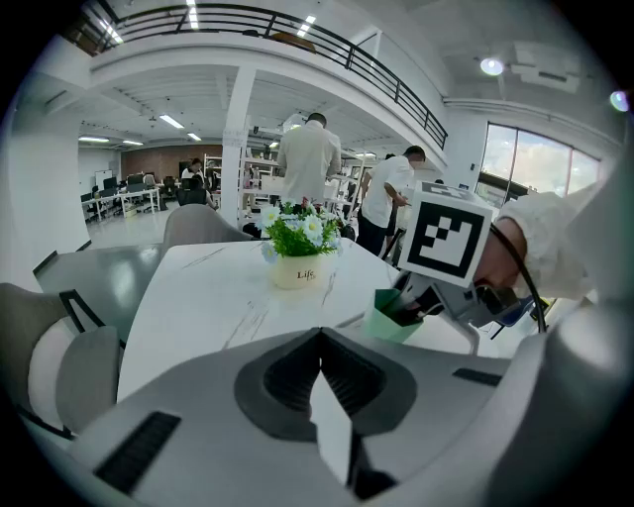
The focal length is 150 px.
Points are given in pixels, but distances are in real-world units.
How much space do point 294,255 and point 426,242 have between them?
23.1 cm

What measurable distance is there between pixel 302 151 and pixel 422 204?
1.198 m

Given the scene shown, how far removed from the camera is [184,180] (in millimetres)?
1557

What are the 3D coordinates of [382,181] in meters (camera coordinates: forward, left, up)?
(1.154, -0.573, 0.612)

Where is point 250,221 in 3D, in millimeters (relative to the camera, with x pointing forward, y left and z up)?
(2124, 1000, 473)

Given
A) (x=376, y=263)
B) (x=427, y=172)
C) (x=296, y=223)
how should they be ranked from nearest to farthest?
(x=296, y=223), (x=376, y=263), (x=427, y=172)

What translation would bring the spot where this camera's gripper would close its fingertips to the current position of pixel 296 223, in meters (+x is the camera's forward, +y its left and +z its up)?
(0.160, 0.044, 0.107)

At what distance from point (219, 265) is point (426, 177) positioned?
570.2 cm

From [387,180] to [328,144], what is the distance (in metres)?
0.567

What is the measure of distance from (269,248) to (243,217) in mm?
2156

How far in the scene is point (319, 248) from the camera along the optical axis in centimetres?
30.2

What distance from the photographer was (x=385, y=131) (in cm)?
241.1

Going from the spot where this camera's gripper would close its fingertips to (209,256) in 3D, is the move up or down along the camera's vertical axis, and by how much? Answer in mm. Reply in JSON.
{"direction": "up", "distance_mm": 41}

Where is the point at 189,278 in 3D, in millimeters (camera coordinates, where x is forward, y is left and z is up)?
(274, 285, -59)

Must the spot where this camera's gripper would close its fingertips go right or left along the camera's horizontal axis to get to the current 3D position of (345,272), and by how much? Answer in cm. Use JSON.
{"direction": "right", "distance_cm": 7.5}

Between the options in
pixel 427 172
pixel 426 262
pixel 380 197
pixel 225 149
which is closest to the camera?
pixel 426 262

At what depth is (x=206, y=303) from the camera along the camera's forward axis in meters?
0.234

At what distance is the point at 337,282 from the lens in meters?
0.374

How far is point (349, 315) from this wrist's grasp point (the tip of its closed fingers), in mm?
193

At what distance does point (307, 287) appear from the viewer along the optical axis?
336 mm

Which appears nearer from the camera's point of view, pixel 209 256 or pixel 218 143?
pixel 209 256

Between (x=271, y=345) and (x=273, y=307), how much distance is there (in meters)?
0.203

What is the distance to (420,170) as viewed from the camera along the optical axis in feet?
12.989

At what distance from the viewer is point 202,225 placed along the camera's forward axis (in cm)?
66.2

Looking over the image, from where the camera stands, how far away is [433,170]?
361.4cm

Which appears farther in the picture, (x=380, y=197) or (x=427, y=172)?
(x=427, y=172)

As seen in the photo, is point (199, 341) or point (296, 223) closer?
point (199, 341)
